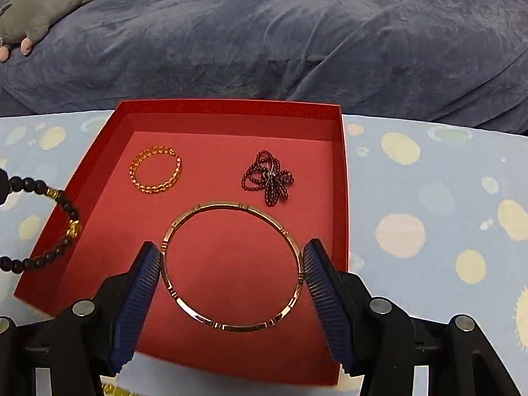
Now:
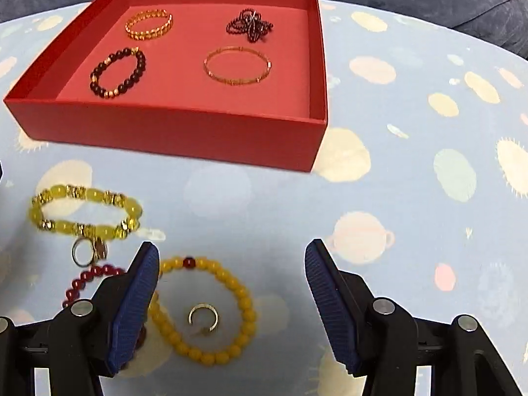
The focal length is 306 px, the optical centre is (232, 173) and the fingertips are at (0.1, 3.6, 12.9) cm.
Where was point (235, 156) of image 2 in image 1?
[251, 376]
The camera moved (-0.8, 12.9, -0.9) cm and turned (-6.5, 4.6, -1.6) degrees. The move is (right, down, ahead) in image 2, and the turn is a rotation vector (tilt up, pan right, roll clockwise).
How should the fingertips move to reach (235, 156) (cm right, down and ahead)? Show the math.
Same point in image 1: (251, 376)
Lens distortion: too large to triangulate
Estimated depth ≈ 19.8 cm
Right of the camera = (x − centre x) × depth ÷ focal length = (235 − 232) × 19.8 ÷ 306 = 0.2 cm
Down from the camera = (y − centre y) × depth ÷ focal length = (156 − 173) × 19.8 ÷ 306 = -1.1 cm
Offset = (right, down, depth) − fingertips = (0.2, -1.1, 19.8) − (0.1, 3.6, 12.9) = (0.1, -4.7, 6.9) cm
Between the fingers? no
